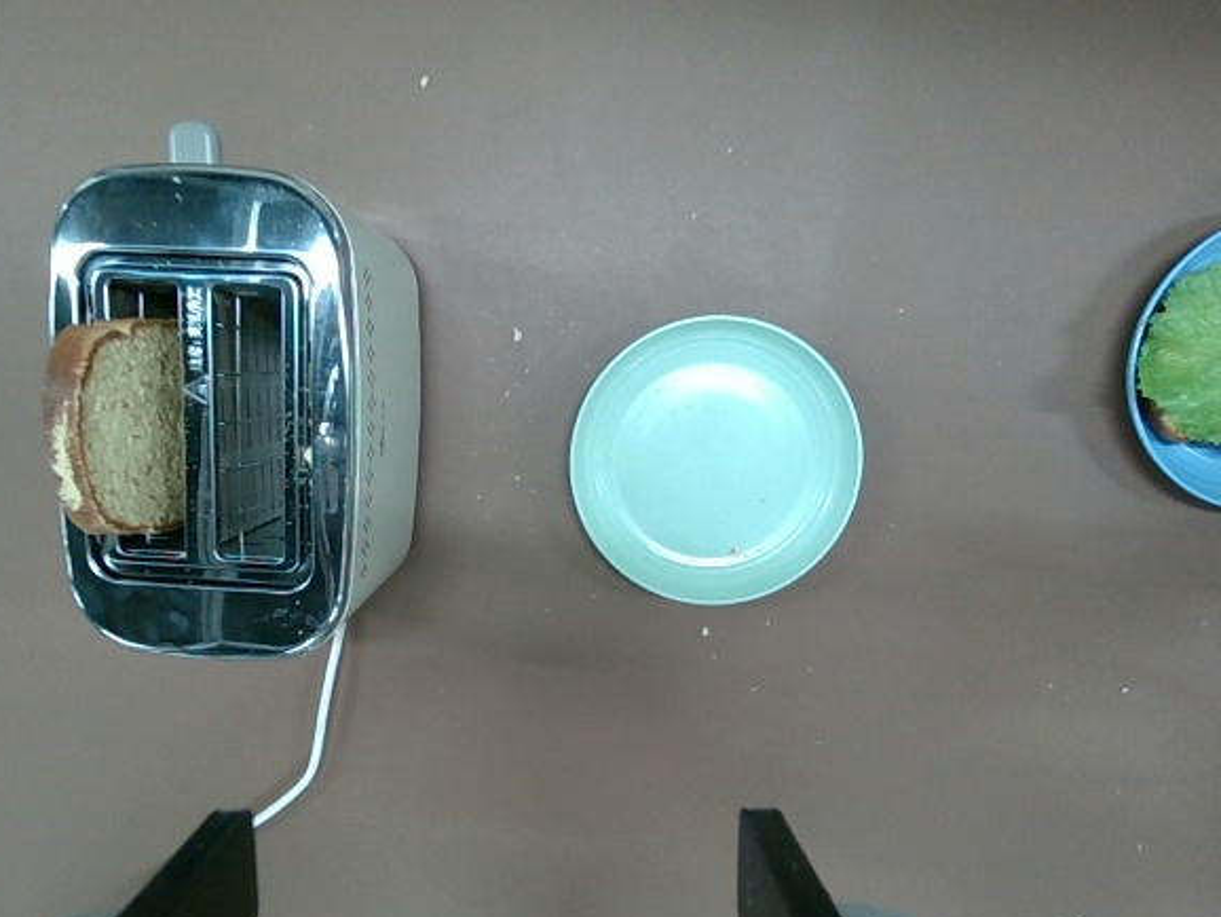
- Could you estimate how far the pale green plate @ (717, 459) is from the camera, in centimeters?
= 57.4
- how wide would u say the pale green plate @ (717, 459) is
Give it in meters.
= 0.197
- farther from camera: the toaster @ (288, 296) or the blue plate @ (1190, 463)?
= blue plate
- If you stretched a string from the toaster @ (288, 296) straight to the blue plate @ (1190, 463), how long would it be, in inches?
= 23.4
